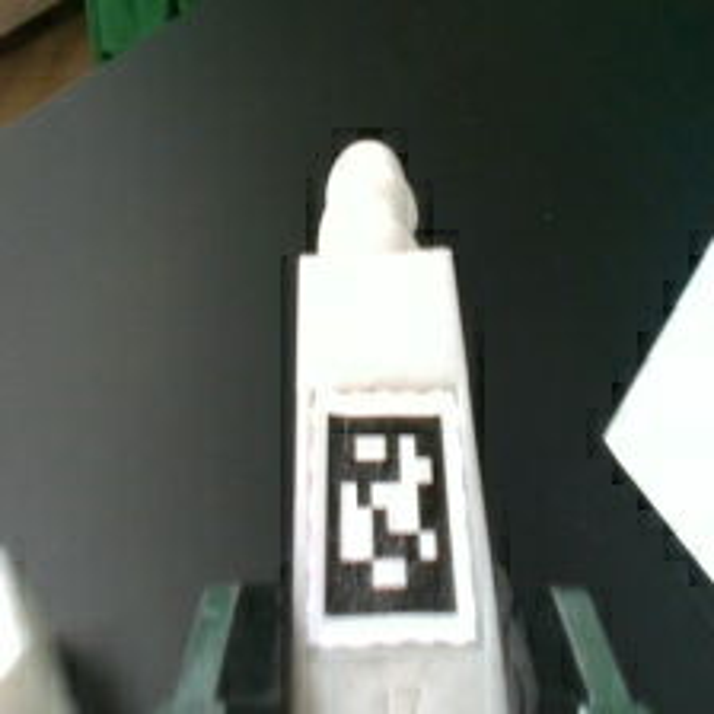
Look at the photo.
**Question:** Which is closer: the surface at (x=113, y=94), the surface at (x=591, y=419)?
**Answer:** the surface at (x=591, y=419)

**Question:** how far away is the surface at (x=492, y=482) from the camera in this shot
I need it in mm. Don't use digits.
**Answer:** one hundred sixty-one millimetres

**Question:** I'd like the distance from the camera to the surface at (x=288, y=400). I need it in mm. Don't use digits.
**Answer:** one hundred sixty-nine millimetres

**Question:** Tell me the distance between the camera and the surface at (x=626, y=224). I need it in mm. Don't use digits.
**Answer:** two hundred nine millimetres

